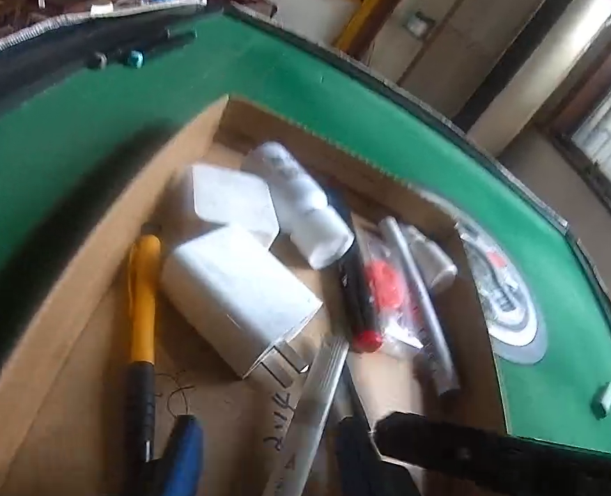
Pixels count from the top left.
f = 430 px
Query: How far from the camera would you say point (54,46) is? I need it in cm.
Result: 28.7
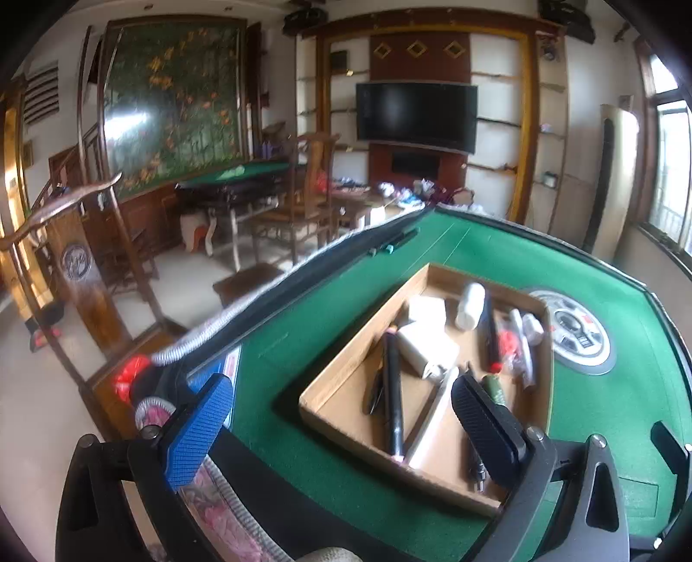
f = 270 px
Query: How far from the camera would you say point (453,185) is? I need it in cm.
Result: 223.8
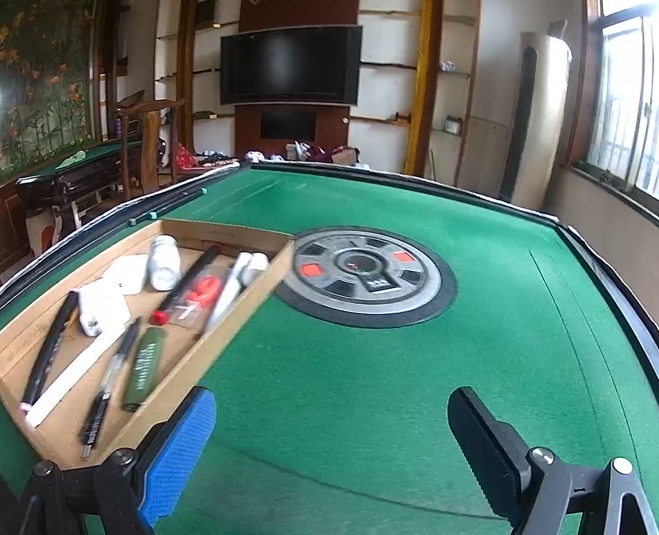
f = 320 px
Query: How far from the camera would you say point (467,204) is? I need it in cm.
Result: 65.5
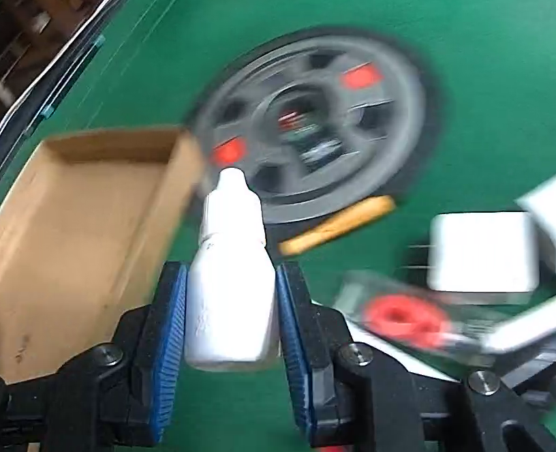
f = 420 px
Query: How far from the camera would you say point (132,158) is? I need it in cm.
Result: 34.7
